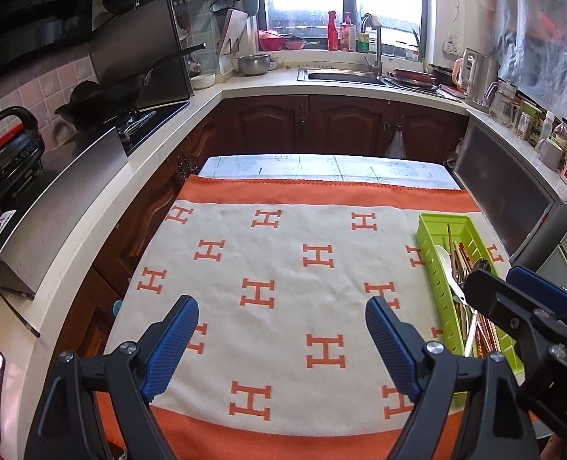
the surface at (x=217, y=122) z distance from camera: 82.7 centimetres
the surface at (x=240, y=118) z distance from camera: 88.7 centimetres
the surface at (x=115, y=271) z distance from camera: 35.9 centimetres
